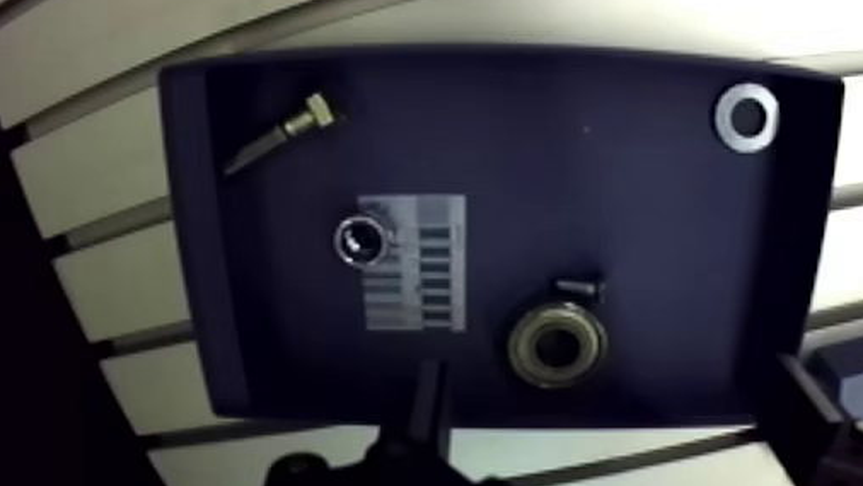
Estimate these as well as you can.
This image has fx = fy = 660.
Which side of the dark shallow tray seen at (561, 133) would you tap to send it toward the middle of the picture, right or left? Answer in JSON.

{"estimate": "right"}

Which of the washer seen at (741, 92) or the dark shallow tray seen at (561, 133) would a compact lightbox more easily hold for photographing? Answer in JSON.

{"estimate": "the washer"}

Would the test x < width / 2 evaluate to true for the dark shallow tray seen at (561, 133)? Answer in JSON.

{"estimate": "no"}

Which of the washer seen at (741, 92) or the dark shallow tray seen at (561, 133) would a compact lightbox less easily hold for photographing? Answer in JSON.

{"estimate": "the dark shallow tray"}

